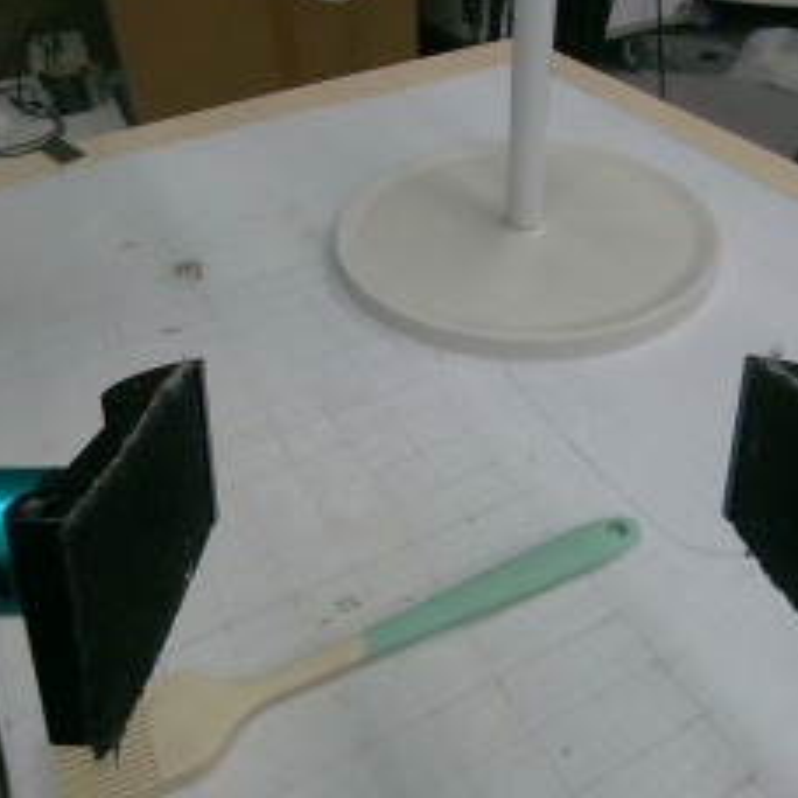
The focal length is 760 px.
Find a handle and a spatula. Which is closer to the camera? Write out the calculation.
Handle: pixel (565, 558), depth ≈ 26.2 cm
Spatula: pixel (194, 712), depth ≈ 22.9 cm
Depths: 22.9 < 26.2
Answer: spatula
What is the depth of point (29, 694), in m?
0.243
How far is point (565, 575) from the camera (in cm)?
25.9
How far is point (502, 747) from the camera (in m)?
0.222
